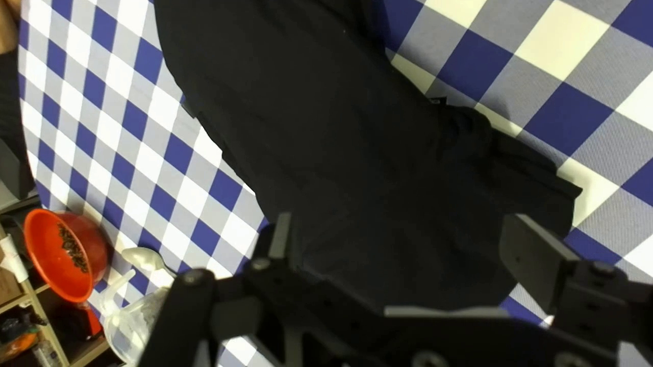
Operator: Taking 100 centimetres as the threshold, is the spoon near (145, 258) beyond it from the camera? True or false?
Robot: false
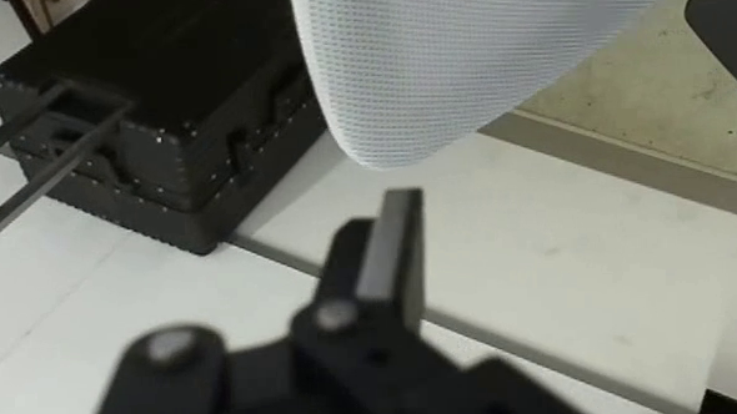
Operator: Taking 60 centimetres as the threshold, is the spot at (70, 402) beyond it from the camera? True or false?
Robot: true
